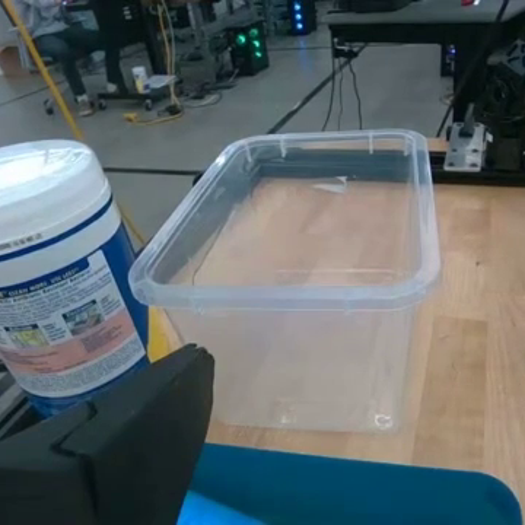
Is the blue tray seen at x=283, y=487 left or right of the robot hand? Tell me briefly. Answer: Looks like left.
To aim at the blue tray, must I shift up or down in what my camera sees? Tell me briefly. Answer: In the picture, down.
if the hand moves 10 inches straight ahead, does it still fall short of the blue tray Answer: no
